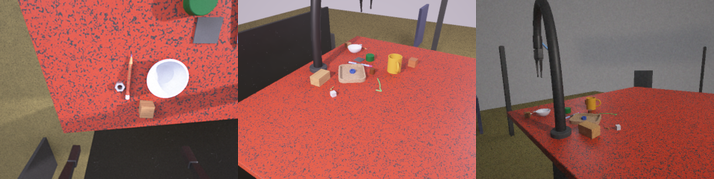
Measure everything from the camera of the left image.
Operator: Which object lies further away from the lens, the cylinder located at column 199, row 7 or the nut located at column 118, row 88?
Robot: the nut
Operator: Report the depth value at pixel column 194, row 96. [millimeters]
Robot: approx. 370 mm
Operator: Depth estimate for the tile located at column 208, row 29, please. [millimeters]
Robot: approx. 303 mm
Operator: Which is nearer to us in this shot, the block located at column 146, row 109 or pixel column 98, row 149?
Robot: the block located at column 146, row 109
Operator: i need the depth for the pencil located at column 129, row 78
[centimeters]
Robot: approx. 34.3 cm
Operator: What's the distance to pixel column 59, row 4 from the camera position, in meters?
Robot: approx. 0.289 m
